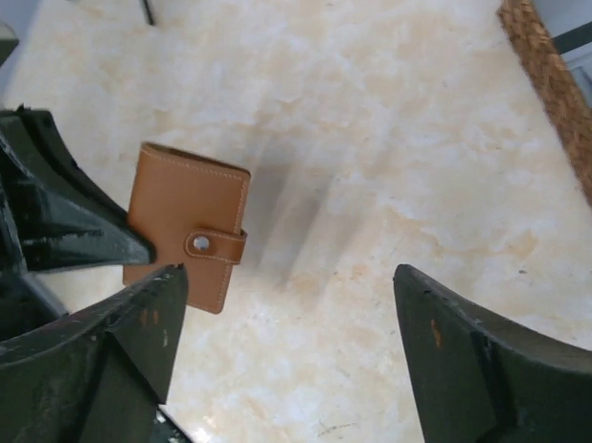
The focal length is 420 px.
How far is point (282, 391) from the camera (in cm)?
33.4
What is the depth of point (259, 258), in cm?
35.8
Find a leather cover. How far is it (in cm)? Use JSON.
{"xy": [189, 191], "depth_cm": 26.9}
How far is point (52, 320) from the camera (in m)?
0.47
